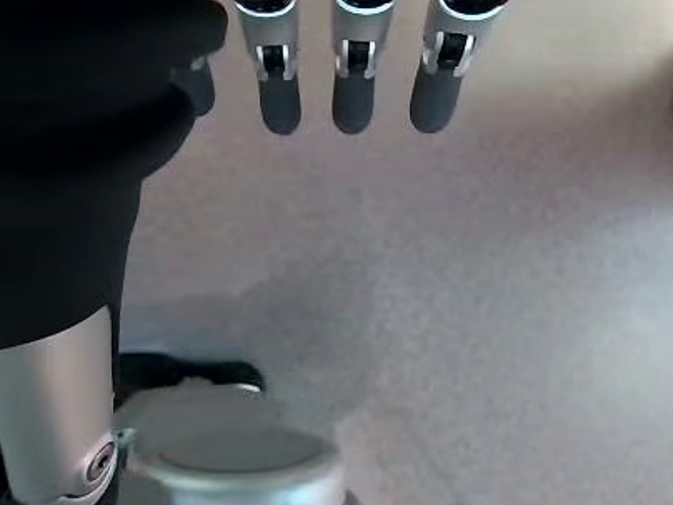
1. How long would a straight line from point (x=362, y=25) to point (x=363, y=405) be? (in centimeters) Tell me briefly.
Approximately 47.4 cm.
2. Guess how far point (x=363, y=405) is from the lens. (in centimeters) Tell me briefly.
Point (x=363, y=405) sits about 57.1 cm away.
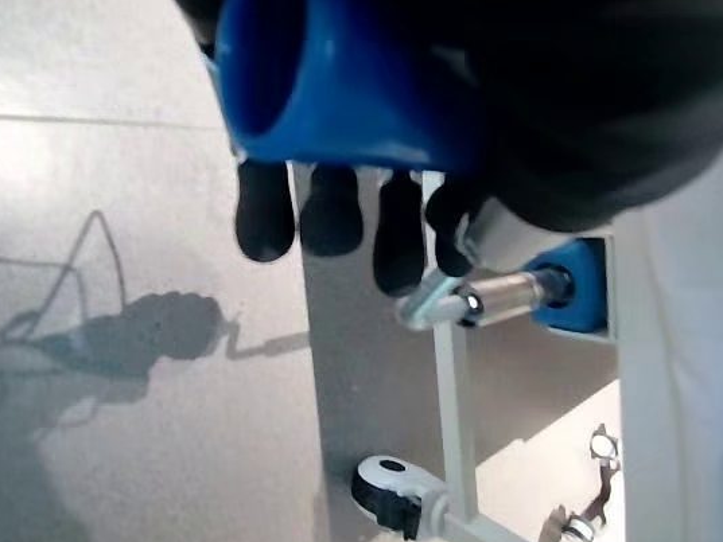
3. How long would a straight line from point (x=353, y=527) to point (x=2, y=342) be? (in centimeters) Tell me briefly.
Approximately 48.9 cm.
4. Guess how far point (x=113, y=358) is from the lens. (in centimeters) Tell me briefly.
Point (x=113, y=358) sits about 45.8 cm away.
